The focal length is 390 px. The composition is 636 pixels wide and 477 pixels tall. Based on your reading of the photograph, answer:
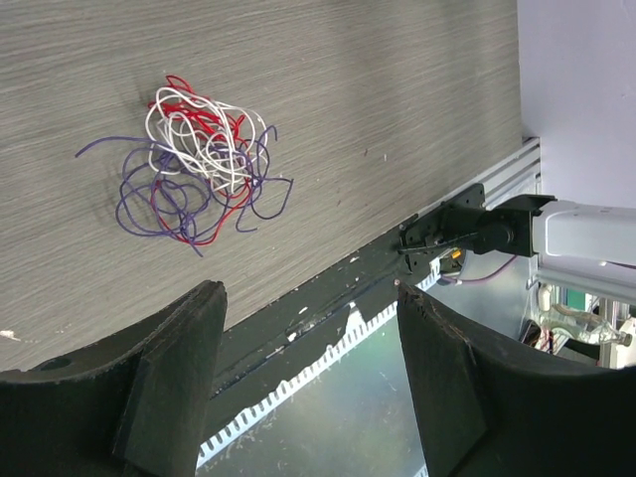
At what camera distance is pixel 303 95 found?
1.352 feet

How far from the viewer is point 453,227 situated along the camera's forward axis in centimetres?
56.2

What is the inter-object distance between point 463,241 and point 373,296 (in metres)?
0.152

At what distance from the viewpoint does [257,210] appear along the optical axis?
1.326ft

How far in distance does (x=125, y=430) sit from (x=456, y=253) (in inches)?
24.73

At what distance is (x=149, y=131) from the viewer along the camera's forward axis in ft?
1.071

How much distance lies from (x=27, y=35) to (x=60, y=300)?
195 millimetres

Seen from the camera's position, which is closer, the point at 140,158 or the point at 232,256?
the point at 140,158

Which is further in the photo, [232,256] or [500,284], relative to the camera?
[500,284]

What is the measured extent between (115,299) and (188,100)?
18.0 cm

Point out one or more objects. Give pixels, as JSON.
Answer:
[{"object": "tangled cables", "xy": [194, 164]}]

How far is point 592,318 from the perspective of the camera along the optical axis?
0.827m

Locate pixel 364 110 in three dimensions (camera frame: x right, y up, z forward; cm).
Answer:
(5.4, 15.6, 46.7)

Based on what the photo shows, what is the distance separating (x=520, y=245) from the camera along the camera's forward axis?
1.602 ft

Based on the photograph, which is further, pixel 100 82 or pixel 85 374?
pixel 100 82

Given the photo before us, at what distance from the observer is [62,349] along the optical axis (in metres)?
0.317

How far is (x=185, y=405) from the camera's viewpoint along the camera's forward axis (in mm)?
102

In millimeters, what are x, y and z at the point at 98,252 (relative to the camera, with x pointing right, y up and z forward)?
(-183, -10, 321)
